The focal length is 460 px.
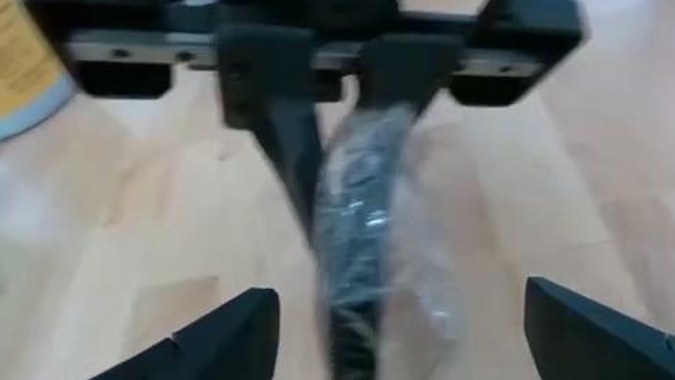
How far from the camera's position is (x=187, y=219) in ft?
0.907

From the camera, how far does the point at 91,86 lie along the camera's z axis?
169 millimetres

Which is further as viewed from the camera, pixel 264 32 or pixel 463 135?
pixel 463 135

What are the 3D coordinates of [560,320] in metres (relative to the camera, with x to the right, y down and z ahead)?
(0.044, 0.026, 0.086)

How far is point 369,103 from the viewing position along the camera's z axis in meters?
0.151

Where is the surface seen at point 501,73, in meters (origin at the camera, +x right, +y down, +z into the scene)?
(0.063, -0.045, 0.175)

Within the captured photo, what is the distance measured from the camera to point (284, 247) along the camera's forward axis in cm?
24.1

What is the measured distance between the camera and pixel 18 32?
0.381 m

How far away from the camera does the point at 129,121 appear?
14.61 inches

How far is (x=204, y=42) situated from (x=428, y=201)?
0.443 ft

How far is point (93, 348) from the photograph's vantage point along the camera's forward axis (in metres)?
0.231

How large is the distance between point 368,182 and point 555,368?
65 mm

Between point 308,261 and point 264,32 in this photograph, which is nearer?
point 264,32

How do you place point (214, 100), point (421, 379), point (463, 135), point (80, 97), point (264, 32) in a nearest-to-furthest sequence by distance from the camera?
point (264, 32)
point (421, 379)
point (463, 135)
point (214, 100)
point (80, 97)

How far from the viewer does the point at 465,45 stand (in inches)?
6.52

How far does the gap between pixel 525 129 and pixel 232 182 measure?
0.177 m

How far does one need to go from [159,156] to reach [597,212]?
0.278 m

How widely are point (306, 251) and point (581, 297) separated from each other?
15.9 cm

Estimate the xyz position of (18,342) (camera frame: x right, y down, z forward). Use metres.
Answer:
(-0.172, 0.083, 0.246)

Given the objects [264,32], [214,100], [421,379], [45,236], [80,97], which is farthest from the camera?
[80,97]

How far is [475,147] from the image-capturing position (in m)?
0.253

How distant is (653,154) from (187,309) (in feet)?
0.806

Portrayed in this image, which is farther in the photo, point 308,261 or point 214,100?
point 214,100
